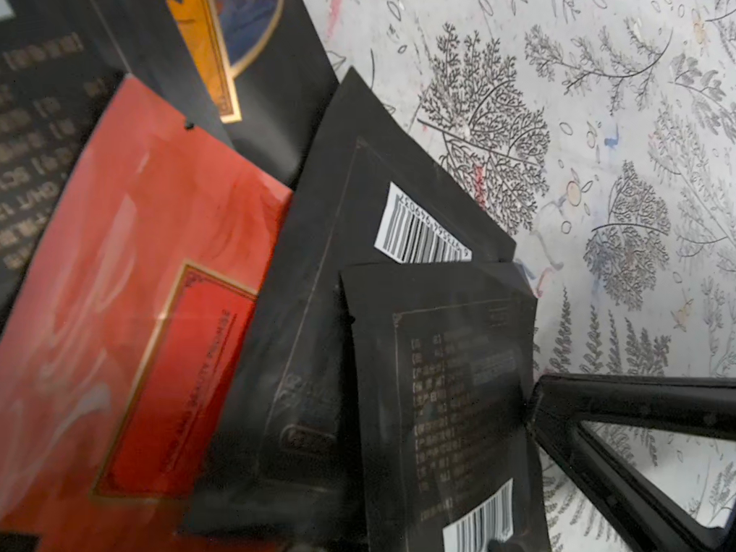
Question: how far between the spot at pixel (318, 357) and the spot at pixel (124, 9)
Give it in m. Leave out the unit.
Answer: 0.063

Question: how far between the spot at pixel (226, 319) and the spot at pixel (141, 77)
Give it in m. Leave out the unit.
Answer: 0.039

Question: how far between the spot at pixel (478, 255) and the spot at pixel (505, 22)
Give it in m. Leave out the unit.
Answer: 0.080

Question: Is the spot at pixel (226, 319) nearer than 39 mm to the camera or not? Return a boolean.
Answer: false

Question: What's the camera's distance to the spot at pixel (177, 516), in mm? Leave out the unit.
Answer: 85

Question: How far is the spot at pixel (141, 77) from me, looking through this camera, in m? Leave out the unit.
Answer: 0.080

